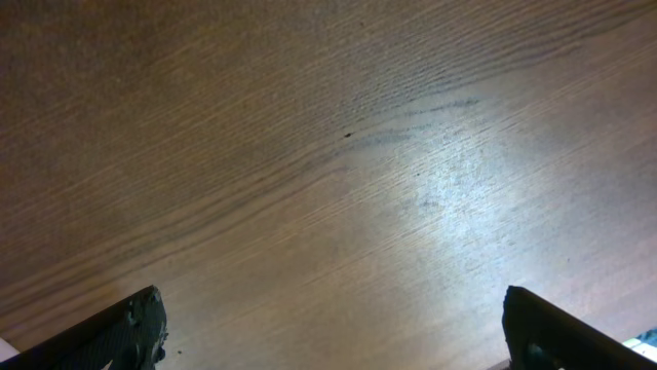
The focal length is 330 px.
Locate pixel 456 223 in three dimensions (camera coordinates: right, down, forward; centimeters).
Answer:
(10.3, 3.1, 26.1)

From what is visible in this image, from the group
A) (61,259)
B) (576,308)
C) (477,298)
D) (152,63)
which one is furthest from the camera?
(576,308)

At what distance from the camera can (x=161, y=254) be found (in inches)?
8.56

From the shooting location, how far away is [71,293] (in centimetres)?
21.5

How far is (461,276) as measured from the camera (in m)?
0.288

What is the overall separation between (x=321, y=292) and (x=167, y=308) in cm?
11.3

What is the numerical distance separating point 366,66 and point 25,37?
170mm

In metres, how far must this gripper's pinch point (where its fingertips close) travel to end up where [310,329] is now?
0.201

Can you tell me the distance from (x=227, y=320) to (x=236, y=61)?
7.37 inches

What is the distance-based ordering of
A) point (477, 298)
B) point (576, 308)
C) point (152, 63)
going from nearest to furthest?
point (152, 63) < point (477, 298) < point (576, 308)

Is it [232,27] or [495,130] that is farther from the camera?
[495,130]

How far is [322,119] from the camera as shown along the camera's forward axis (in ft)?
0.664

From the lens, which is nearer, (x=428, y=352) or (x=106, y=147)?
(x=106, y=147)

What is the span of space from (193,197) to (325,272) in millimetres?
112

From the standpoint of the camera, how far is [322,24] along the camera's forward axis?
0.180m

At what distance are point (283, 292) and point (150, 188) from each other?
0.121 metres

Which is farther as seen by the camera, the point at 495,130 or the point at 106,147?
the point at 495,130

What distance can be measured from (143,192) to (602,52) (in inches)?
12.31

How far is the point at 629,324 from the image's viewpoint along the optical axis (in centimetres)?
38.3

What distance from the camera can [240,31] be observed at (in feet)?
0.567

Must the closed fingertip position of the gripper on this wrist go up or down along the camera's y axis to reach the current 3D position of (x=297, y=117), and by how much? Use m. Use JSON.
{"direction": "up", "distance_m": 0.074}

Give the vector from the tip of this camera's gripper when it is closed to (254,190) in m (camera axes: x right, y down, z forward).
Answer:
(-0.045, -0.030, 0.117)

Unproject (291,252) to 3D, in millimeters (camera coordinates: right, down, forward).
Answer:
(-25, 49, 239)

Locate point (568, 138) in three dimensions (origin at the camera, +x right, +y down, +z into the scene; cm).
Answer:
(18.3, -3.4, 24.9)

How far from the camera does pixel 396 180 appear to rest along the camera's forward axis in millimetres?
232

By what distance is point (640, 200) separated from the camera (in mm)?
296

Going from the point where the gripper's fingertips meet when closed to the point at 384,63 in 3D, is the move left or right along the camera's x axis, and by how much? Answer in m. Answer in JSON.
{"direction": "right", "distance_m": 0.035}
